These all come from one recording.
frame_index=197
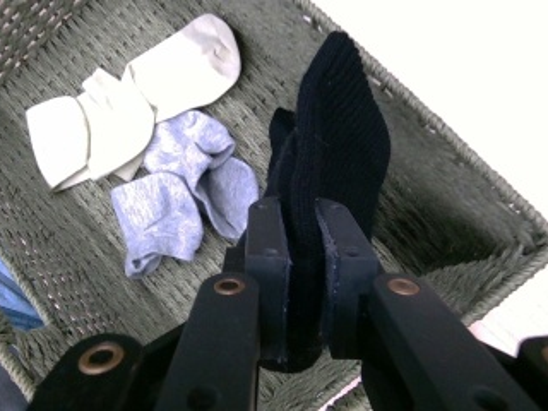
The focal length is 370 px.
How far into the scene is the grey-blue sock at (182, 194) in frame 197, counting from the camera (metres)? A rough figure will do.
0.28 m
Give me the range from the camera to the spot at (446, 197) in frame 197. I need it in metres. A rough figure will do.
0.23 m
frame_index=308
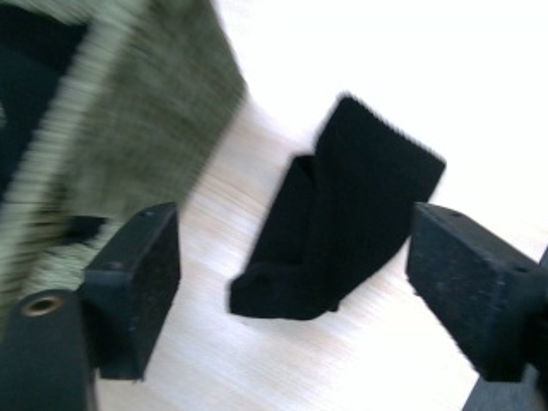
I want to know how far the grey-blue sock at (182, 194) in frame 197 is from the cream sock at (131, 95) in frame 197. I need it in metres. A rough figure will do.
0.11 m
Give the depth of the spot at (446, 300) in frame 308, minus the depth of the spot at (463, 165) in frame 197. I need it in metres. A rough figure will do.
-0.10 m
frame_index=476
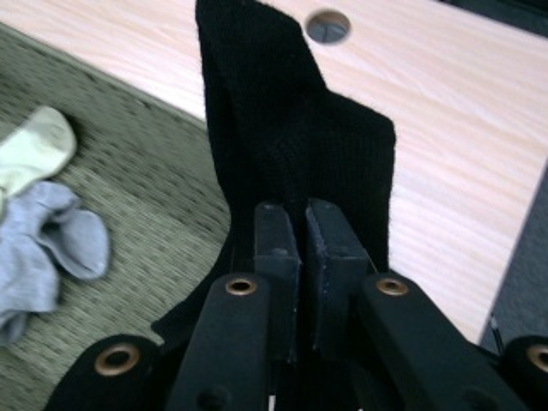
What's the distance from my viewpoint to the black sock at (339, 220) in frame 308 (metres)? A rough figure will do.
0.21 m
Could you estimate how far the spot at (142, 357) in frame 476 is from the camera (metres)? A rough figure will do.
0.06 m
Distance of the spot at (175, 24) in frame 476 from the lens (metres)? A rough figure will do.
0.42 m
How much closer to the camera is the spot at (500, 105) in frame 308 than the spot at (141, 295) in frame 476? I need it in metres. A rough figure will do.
0.11 m
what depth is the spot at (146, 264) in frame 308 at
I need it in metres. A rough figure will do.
0.07 m
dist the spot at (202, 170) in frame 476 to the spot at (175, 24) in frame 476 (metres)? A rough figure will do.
0.21 m
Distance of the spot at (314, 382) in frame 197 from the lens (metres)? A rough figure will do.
0.23 m
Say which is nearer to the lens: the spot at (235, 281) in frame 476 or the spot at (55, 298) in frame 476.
The spot at (235, 281) in frame 476
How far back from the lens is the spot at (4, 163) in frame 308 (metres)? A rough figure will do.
0.21 m
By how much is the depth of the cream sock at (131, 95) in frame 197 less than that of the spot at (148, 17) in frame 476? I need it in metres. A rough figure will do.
0.11 m
